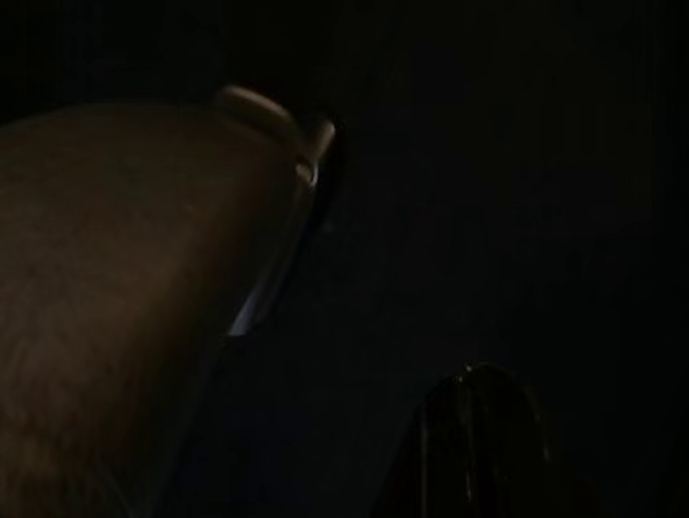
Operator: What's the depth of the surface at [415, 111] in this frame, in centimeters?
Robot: Approximately 58.1 cm
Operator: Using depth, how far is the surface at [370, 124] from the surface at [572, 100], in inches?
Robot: Approximately 7.2 in
